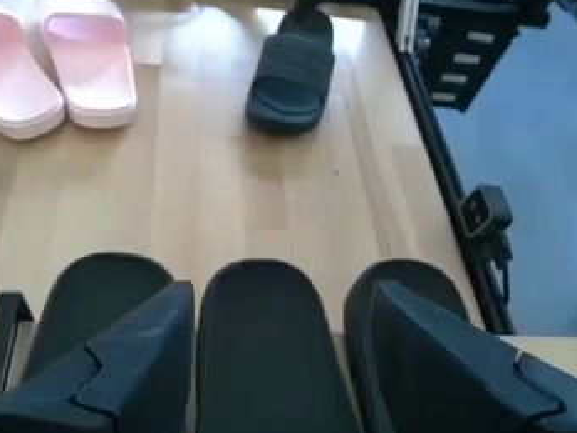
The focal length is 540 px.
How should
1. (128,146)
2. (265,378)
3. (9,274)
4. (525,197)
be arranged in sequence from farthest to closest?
1. (525,197)
2. (128,146)
3. (9,274)
4. (265,378)

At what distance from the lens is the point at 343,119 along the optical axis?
0.703 meters

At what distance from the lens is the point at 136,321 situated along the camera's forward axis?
0.083 metres

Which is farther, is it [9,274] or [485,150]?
[485,150]

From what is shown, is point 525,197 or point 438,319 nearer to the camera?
point 438,319

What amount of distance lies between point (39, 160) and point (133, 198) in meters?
0.111

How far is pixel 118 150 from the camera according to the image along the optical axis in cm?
58.8

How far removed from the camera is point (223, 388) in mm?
285

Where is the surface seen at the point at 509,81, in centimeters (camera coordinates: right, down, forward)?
(96.7, -59.9, 249.5)

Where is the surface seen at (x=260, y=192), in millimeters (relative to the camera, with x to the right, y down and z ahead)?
(-32, -27, 599)

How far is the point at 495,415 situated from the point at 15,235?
515mm

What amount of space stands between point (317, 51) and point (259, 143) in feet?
0.492

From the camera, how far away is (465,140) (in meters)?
2.174

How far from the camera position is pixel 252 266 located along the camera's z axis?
0.328 meters

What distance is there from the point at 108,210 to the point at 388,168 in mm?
333

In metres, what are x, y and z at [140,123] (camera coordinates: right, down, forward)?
(-0.174, -0.109, 0.620)

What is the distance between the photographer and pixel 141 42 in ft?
2.319

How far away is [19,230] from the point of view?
19.69 inches

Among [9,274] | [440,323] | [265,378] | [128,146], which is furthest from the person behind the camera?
[128,146]

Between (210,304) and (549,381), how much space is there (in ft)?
0.838

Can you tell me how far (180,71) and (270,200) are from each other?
227mm

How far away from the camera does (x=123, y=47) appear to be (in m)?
0.650

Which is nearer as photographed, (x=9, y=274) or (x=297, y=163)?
(x=9, y=274)
